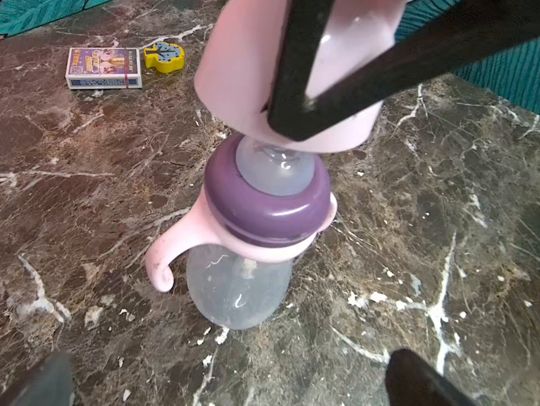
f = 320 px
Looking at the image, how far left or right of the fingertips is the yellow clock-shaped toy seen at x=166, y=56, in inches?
Left by 3.1 in.

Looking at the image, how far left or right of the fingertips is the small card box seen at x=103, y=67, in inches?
Left by 5.9 in.

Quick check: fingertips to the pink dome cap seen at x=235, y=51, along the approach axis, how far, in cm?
5.7 cm.

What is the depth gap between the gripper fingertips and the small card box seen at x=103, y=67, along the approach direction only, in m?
0.359 m.

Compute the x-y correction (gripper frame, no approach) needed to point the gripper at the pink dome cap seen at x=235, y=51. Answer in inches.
Right by 0.2 in / up by 2.9 in.

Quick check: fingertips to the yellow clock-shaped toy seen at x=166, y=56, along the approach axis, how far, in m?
0.405 m.

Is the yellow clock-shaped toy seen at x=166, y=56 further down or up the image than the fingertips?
Up.

